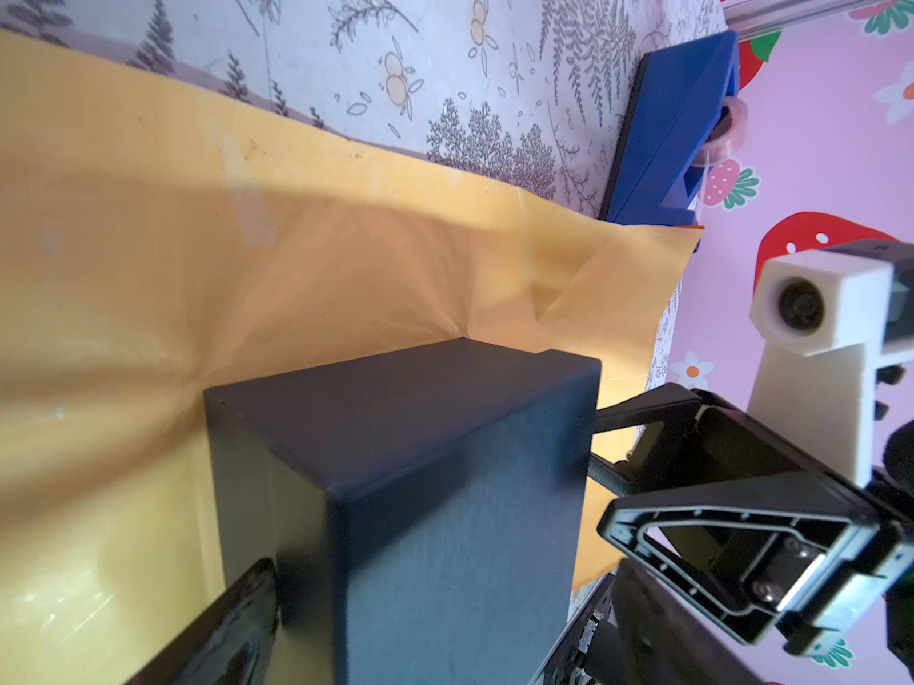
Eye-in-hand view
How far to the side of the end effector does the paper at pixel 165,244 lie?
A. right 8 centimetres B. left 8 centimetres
B
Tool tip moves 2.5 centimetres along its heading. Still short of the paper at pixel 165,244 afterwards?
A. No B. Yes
B
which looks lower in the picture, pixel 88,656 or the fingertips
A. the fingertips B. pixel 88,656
B
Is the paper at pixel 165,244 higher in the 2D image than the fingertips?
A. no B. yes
B
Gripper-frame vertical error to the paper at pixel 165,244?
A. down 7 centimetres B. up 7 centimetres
B
